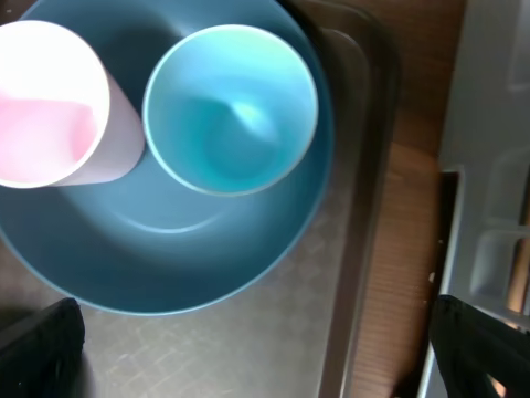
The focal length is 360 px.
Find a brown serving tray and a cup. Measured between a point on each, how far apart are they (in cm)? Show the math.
Brown serving tray: pixel (263, 346), depth ≈ 23.6 cm
Cup: pixel (231, 111), depth ≈ 23.7 cm
Difference in the image plane ≈ 15.7 cm
Depth difference = 23.7 − 23.6 = 0.1 cm
Total distance = √(difference in the image plane² + depth difference²) = √(15.7² + 0.1²) = 15.7 cm
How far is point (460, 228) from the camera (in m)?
0.201
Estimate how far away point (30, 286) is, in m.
0.242
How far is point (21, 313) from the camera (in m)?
0.242
